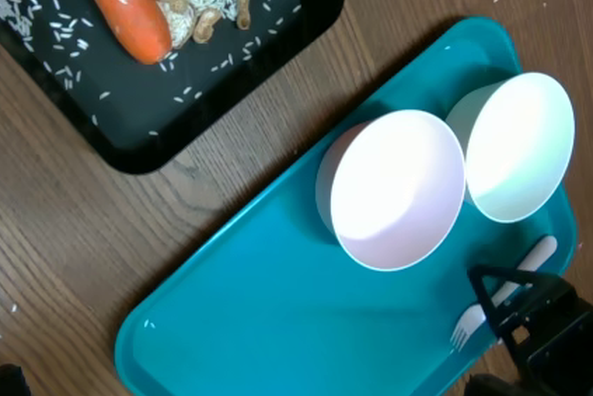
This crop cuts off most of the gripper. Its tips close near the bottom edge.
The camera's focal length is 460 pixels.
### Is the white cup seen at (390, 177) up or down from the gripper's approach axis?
down

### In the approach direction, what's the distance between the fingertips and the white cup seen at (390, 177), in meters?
around 0.278 meters

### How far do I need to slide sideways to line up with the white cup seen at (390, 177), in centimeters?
right: 11.7 centimeters

